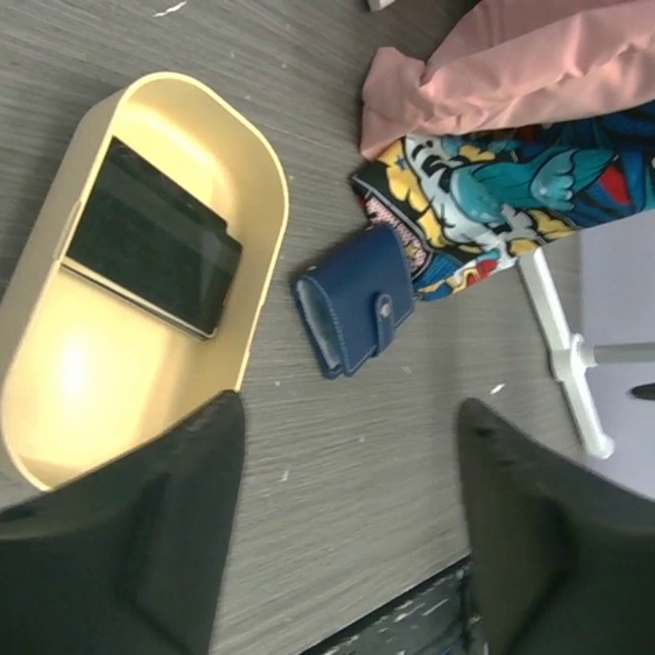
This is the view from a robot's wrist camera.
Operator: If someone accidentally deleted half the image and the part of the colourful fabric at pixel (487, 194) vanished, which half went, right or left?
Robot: right
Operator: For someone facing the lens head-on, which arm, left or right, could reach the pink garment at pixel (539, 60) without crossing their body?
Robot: left
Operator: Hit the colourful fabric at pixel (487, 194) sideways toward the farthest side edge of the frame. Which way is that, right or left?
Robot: left
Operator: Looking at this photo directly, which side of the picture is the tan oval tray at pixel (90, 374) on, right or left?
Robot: left
